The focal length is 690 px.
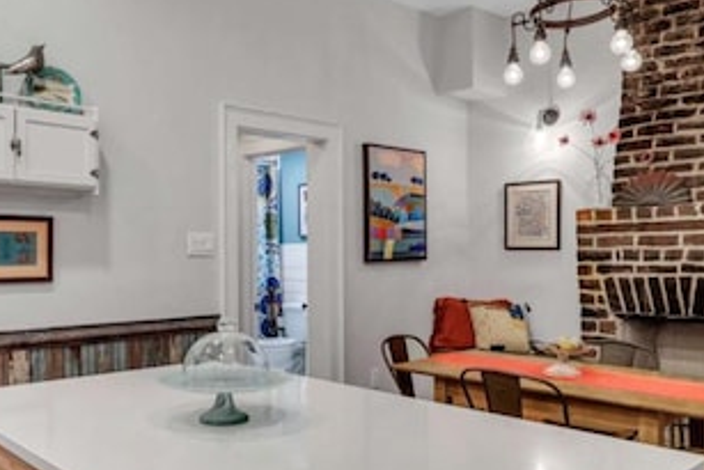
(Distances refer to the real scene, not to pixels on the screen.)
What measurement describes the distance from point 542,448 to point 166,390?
0.98 metres

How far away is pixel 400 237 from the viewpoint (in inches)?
188

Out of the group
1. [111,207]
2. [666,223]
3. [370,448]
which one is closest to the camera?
[370,448]

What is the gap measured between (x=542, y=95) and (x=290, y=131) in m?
1.96

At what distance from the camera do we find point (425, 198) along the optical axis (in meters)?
5.00

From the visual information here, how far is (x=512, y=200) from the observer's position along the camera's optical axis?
5.13m

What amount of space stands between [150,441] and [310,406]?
44 cm

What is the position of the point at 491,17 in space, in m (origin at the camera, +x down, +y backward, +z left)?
(-1.55, -5.11, -0.97)

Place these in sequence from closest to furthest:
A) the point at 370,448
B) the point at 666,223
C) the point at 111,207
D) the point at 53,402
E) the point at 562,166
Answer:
the point at 370,448 → the point at 53,402 → the point at 111,207 → the point at 666,223 → the point at 562,166

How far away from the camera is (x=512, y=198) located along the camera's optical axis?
513cm

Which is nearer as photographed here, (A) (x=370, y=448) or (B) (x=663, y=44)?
(A) (x=370, y=448)

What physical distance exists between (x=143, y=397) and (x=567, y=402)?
1.83m

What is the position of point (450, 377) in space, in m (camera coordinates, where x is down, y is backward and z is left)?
(0.66, -3.23, -0.44)

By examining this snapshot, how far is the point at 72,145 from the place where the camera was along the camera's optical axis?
111 inches

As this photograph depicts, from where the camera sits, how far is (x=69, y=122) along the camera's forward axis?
2799 mm

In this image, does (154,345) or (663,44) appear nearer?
(154,345)

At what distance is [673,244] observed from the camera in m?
4.14

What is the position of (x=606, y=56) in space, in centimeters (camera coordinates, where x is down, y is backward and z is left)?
(-116, -475, -164)

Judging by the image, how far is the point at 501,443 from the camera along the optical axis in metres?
1.38

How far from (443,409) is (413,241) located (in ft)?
10.7

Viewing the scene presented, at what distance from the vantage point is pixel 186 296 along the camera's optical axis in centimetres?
348

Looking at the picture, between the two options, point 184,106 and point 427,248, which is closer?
point 184,106

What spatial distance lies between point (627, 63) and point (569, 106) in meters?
1.91
